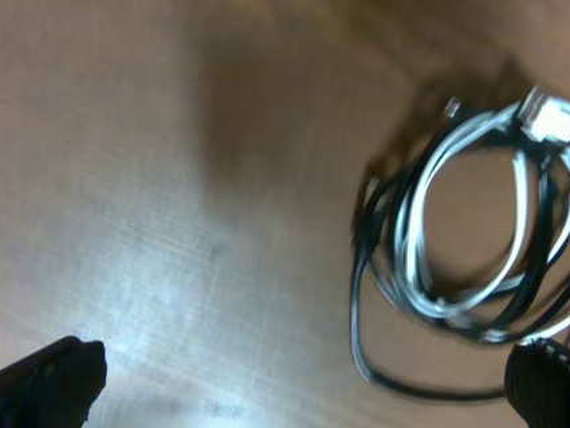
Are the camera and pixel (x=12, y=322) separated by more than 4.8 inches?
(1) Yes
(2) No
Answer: 1
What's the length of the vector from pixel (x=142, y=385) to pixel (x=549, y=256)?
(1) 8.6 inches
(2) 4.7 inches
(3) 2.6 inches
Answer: 1
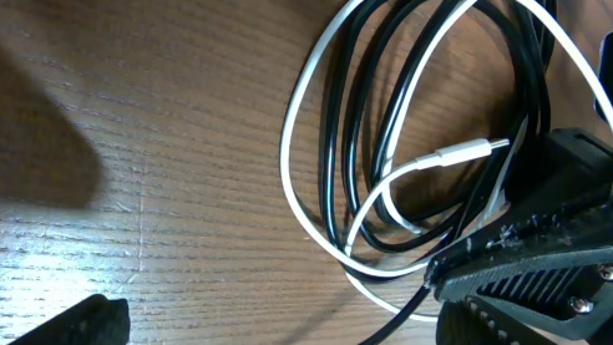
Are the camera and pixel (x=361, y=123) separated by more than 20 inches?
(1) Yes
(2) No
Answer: 2
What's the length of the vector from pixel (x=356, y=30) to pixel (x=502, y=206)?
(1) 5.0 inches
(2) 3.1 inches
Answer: 1
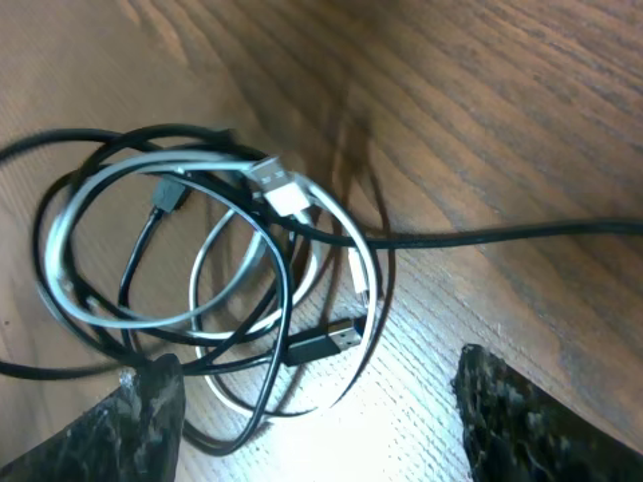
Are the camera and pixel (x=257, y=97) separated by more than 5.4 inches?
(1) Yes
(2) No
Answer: 1
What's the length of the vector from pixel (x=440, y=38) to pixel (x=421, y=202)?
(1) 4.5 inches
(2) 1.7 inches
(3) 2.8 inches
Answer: 3
